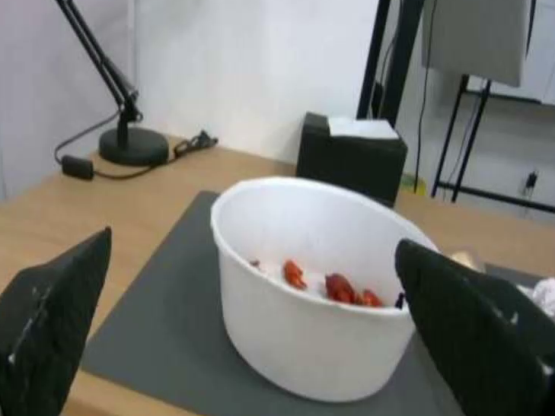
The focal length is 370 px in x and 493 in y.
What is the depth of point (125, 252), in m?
0.498
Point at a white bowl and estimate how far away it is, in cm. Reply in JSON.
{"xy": [323, 350], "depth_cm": 31.3}
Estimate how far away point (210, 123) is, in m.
0.951
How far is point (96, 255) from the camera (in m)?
0.118
